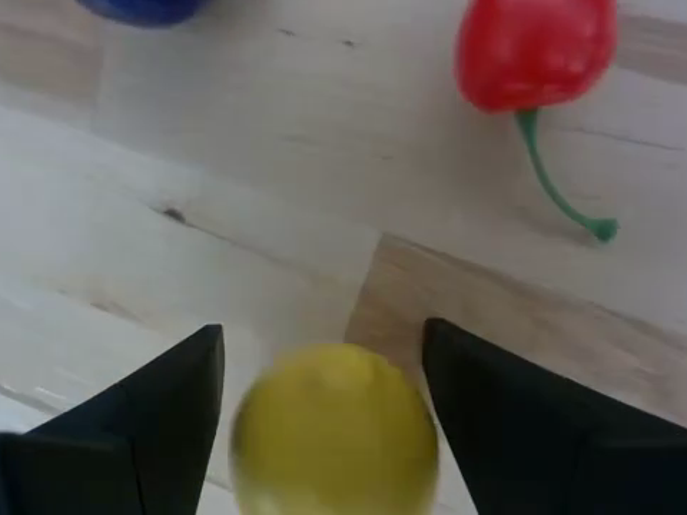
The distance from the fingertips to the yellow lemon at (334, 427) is 3 centimeters.
